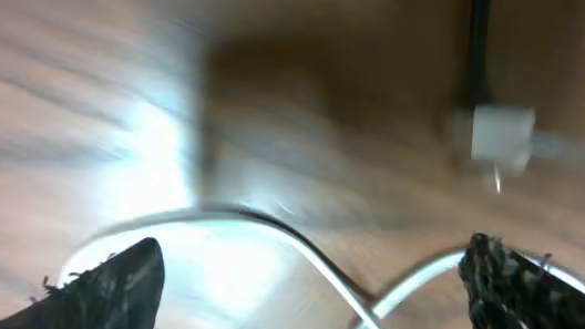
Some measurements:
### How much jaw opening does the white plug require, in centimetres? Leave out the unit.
1.9

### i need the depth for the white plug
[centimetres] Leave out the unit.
11.3

